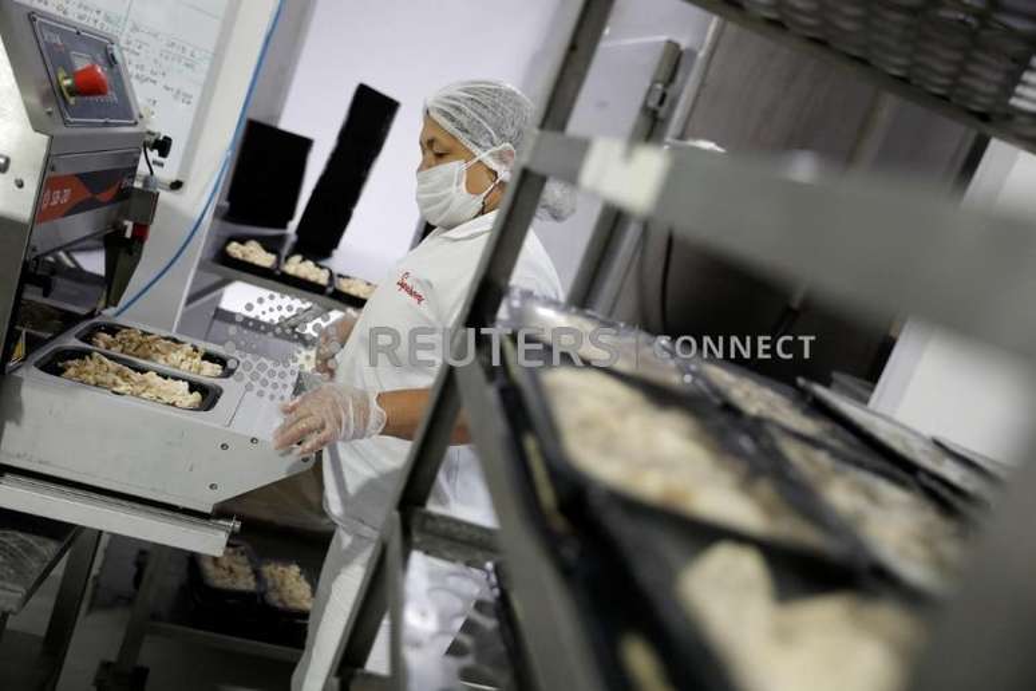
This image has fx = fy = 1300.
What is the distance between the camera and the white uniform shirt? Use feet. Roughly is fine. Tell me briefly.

In camera coordinates, the white uniform shirt has a depth of 6 ft.

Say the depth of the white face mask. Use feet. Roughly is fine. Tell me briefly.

The camera is separated from the white face mask by 6 ft.

